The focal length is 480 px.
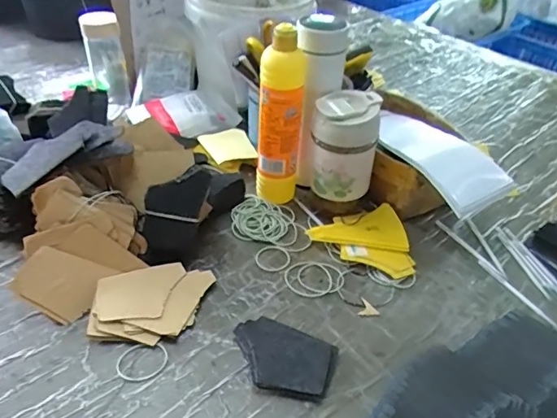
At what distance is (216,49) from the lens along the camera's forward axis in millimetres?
715

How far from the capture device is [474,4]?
5.205 feet

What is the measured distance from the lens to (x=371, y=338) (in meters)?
0.500

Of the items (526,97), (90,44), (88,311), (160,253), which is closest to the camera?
(88,311)

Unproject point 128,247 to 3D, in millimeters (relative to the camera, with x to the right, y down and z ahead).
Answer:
(-164, 42, 522)

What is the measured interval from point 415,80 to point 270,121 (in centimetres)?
50.9

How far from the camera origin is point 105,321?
0.480 meters

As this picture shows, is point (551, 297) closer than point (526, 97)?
Yes

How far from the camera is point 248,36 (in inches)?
26.16

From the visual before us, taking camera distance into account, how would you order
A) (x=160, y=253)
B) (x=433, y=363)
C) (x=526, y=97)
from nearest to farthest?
1. (x=433, y=363)
2. (x=160, y=253)
3. (x=526, y=97)

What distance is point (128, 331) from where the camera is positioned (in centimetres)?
47.9

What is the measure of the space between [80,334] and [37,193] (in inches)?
6.30

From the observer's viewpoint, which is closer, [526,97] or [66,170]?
[66,170]

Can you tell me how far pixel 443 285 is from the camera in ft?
1.826

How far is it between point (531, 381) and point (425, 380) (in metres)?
0.086

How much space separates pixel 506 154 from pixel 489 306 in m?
0.341

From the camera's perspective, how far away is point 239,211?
637mm

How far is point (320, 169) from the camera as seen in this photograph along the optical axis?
59.5 cm

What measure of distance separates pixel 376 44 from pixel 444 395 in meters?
0.862

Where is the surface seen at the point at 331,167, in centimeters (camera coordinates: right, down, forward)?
(6.5, -5.1, 58.2)

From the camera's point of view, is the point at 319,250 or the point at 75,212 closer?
the point at 75,212

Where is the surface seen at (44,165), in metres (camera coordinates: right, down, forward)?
(-0.262, -0.049, 0.533)

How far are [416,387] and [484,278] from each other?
0.222 metres
